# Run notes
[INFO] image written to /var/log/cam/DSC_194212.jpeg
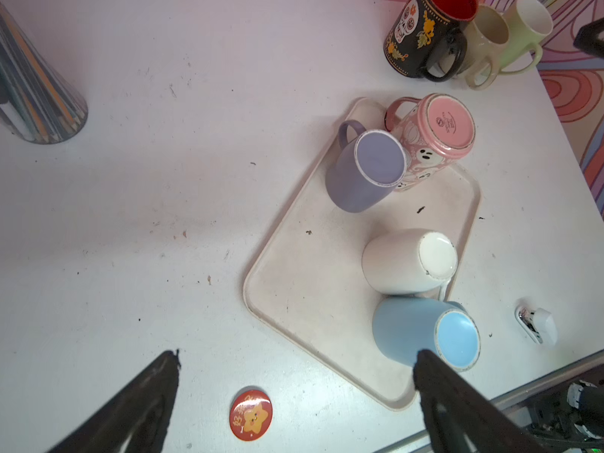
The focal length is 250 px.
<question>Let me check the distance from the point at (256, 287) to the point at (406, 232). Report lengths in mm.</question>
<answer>201</answer>
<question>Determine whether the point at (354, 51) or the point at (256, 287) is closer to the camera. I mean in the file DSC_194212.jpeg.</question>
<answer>point at (256, 287)</answer>
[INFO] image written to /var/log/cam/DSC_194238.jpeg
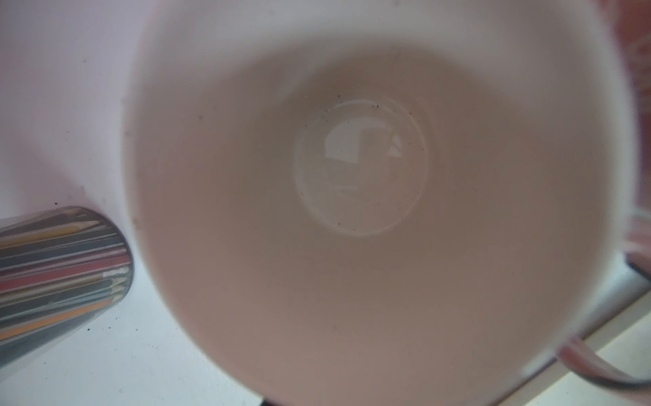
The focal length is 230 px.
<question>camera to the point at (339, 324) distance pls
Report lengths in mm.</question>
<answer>88</answer>
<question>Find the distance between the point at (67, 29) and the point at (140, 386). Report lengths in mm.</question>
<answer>272</answer>
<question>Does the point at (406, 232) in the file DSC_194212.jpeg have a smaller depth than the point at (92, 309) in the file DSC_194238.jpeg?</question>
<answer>no</answer>
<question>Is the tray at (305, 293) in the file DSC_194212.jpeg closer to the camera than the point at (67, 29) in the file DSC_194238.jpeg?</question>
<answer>no</answer>
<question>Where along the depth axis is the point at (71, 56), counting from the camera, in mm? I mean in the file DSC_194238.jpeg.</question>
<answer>156</answer>
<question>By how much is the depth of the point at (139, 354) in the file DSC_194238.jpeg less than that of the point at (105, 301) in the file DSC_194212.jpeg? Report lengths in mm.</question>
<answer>86</answer>
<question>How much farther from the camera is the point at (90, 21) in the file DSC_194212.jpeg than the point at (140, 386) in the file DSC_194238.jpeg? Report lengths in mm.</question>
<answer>147</answer>
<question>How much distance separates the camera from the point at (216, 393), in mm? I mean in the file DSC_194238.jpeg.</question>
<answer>202</answer>
